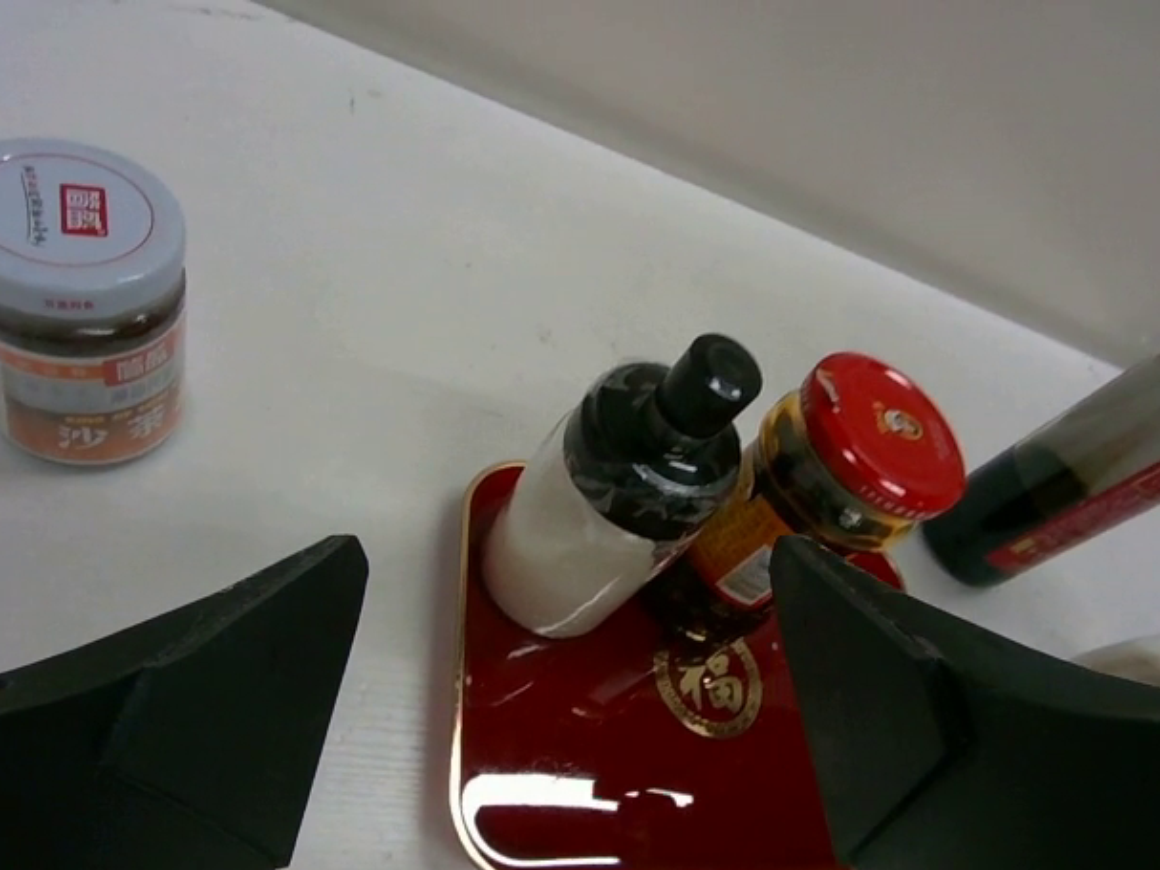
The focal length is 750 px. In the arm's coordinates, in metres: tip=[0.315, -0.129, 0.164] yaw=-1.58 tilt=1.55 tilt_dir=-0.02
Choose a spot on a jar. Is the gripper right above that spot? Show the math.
Jar: at (86, 228)
Where the gripper would land: (383, 760)
Gap right in the picture ≈ -0.126 m
Gap up in the picture ≈ 0.105 m
Picture right, in the arm's axes = (cos(yaw), sin(yaw)) = (cos(-1.58), sin(-1.58)) = (-0.009, -1.000)
Picture up, in the arm's axes = (-sin(yaw), cos(yaw)) = (1.000, -0.009)
Move = gap right * picture right + gap up * picture up = -0.126 * (-0.009, -1.000) + 0.105 * (1.000, -0.009) = (0.106, 0.125) m
Target = tip + move = (0.315, -0.129) + (0.106, 0.125) = (0.421, -0.004) m
Length of the move = sqrt(0.106^2 + 0.125^2) = 0.164 m
Lined up (within 0.02 m)? 0.164 >= 0.02, so no
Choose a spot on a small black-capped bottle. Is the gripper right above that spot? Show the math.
Small black-capped bottle: at (637, 467)
Where the gripper would land: (383, 760)
Gap right in the picture ≈ 0.040 m
Gap up in the picture ≈ 0.061 m
Picture right, in the arm's axes = (cos(yaw), sin(yaw)) = (cos(-1.58), sin(-1.58)) = (-0.009, -1.000)
Picture up, in the arm's axes = (-sin(yaw), cos(yaw)) = (1.000, -0.009)
Move = gap right * picture right + gap up * picture up = 0.040 * (-0.009, -1.000) + 0.061 * (1.000, -0.009) = (0.061, -0.041) m
Target = tip + move = (0.315, -0.129) + (0.061, -0.041) = (0.376, -0.170) m
Length of the move = sqrt(0.061^2 + (-0.041)^2) = 0.073 m
Lined up (within 0.02 m)? 0.073 >= 0.02, so no
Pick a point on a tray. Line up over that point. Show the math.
Tray: at (616, 765)
Where the gripper would land: (383, 760)
Gap right in the picture ≈ 0.090 m
Gap up in the picture ≈ 0.008 m
Picture right, in the arm's axes = (cos(yaw), sin(yaw)) = (cos(-1.58), sin(-1.58)) = (-0.009, -1.000)
Picture up, in the arm's axes = (-sin(yaw), cos(yaw)) = (1.000, -0.009)
Move = gap right * picture right + gap up * picture up = 0.090 * (-0.009, -1.000) + 0.008 * (1.000, -0.009) = (0.007, -0.090) m
Target = tip + move = (0.315, -0.129) + (0.007, -0.090) = (0.322, -0.219) m
Length of the move = sqrt(0.007^2 + (-0.090)^2) = 0.090 m
Lined up before moving (within 0.02 m)? 0.090 >= 0.02, so no
